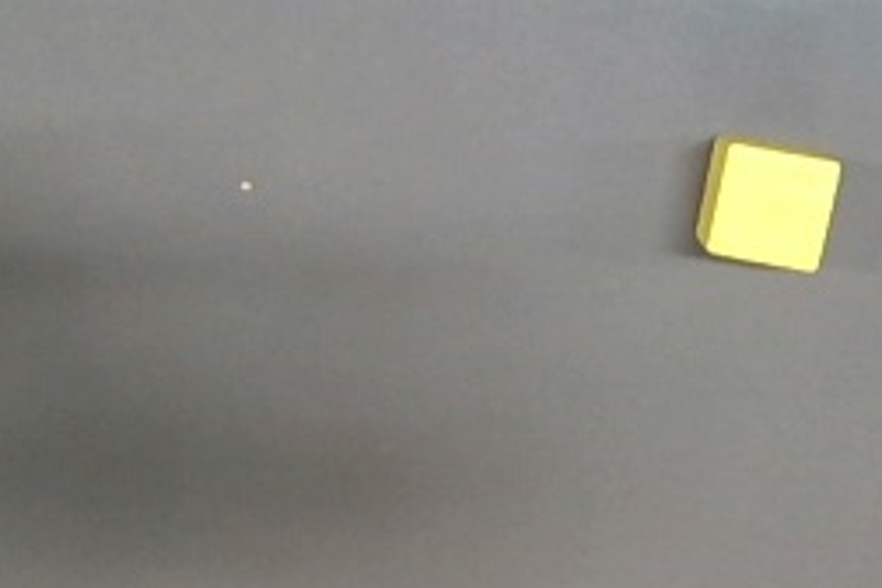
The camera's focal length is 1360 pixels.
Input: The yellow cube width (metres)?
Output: 0.056
